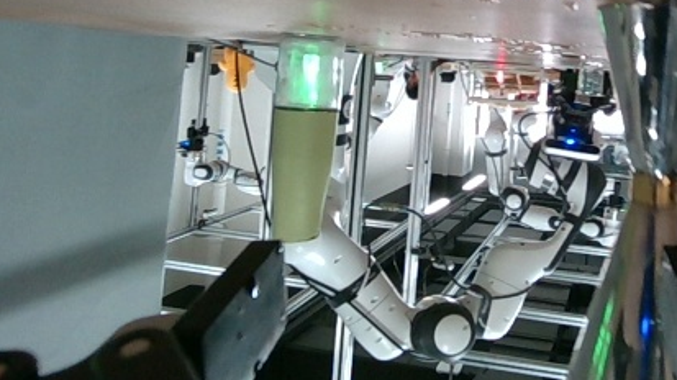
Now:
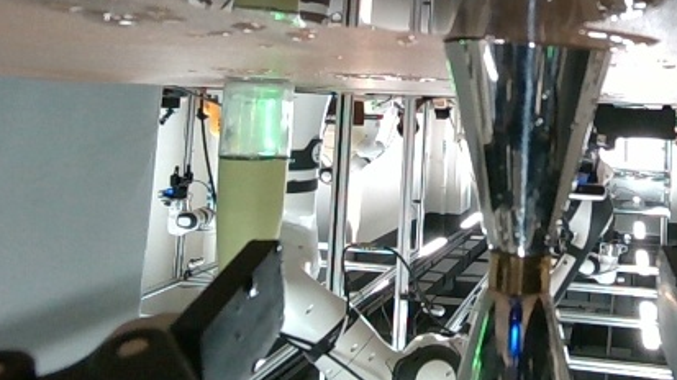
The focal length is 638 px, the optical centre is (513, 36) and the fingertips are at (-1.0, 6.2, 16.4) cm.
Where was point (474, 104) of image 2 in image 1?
[625, 57]
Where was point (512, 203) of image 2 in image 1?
[658, 136]
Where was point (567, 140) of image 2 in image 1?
out of view
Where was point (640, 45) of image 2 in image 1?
out of view
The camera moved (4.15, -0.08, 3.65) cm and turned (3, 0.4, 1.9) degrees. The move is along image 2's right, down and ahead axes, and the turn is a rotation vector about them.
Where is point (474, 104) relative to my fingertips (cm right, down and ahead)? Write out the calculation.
Same point in image 1: (625, 57)
Lens distortion: small
Without the rotation = (625, 57) rotated by (-3, -0.4, -1.9) degrees = (622, 87)
Shift in x = 622 - 474 = 148 px
Pixels from centre = 622 - 513 = 109 px
Depth = (focal length * move right - pixels from centre * move ahead) / shift = (638 * 4.15 - 109 * 3.65) / 148 = (2647.7 - 397.85) / 148 = 2249.85 / 148 = 15.2 cm
Right of the camera = (x - centre x) * depth / focal length = (474 - 513) * 15.2 / 638 = -0.9 cm
Down from the camera = (y - centre y) * depth / focal length = (104 - 36) * 15.2 / 638 = 1.6 cm
From the fingertips = (right, down, depth) - fingertips = (-0.9, 1.6, 15.2) - (-1.0, 6.2, 16.4) = (0.1, -4.6, -1.2) cm
Between the fingers? no
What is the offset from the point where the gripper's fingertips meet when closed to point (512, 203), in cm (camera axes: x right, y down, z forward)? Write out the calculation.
Same point in image 1: (658, 136)
Lens distortion: small
Without the rotation = (658, 136) rotated by (-3, -0.4, -1.9) degrees = (658, 165)
Shift in x = 658 - 512 = 146 px
Pixels from centre = 658 - 513 = 145 px
Depth = (focal length * move right - pixels from centre * move ahead) / shift = (638 * 4.15 - 145 * 3.65) / 146 = (2647.7 - 529.25) / 146 = 2118.45 / 146 = 14.5 cm
Right of the camera = (x - centre x) * depth / focal length = (512 - 513) * 14.5 / 638 = 0.0 cm
Down from the camera = (y - centre y) * depth / focal length = (203 - 36) * 14.5 / 638 = 3.8 cm
From the fingertips = (right, down, depth) - fingertips = (0.0, 3.8, 14.5) - (-1.0, 6.2, 16.4) = (1.0, -2.4, -1.9) cm
Between the fingers? no
